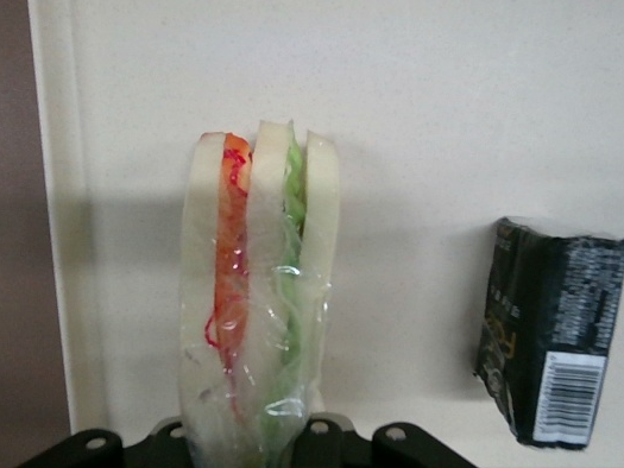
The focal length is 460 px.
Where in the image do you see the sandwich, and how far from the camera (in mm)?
(253, 296), 131 mm

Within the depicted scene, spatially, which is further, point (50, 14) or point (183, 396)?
point (50, 14)

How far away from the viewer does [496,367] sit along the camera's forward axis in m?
0.175

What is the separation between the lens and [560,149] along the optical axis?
7.53 inches

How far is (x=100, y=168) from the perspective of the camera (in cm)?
20.0

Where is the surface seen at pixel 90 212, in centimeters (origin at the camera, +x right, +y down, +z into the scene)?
(-9.6, -1.0, 20.3)

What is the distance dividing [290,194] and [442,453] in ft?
0.293

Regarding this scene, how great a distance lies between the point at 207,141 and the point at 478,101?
0.364ft

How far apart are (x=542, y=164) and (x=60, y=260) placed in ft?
0.687

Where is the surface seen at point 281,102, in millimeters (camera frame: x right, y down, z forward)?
(-13, -55, 193)

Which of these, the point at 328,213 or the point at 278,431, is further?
the point at 328,213

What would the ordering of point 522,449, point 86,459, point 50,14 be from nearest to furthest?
point 86,459
point 50,14
point 522,449

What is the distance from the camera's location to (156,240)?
204 millimetres

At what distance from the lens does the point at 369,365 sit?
0.684ft

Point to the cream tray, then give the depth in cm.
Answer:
[473, 94], 19.0 cm

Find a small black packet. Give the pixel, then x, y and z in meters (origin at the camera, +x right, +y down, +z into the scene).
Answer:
(550, 331), at (0.079, 0.032, 0.149)

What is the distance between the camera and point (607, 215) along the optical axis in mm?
194

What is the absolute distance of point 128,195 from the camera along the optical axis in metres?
0.201

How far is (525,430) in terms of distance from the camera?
15.4cm

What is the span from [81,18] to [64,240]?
0.304ft
